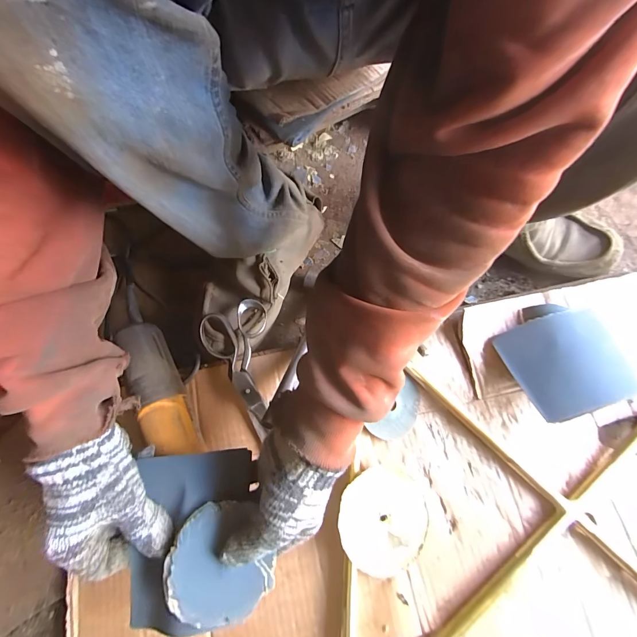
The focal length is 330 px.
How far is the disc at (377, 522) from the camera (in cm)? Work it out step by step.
Edge pixels: (382, 465), (382, 579)
Physical size ≈ 13.0 cm
Size in the image = 579 - 465 = 114 px
Depth = focal length × physical size / size in the image = 330 × 13.0 / 114 = 37.6 cm
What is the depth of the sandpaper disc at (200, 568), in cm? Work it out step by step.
Edge pixels: (211, 502), (211, 630)
Physical size ≈ 11.4 cm
Size in the image = 630 - 502 = 128 px
Depth = focal length × physical size / size in the image = 330 × 11.4 / 128 = 29.4 cm
